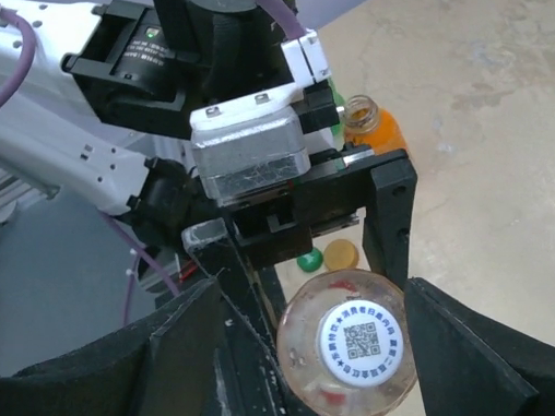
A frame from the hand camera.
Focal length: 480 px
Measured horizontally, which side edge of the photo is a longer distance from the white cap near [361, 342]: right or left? left
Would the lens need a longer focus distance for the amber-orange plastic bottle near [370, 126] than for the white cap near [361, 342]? yes
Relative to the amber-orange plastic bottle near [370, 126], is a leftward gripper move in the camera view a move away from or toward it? away from
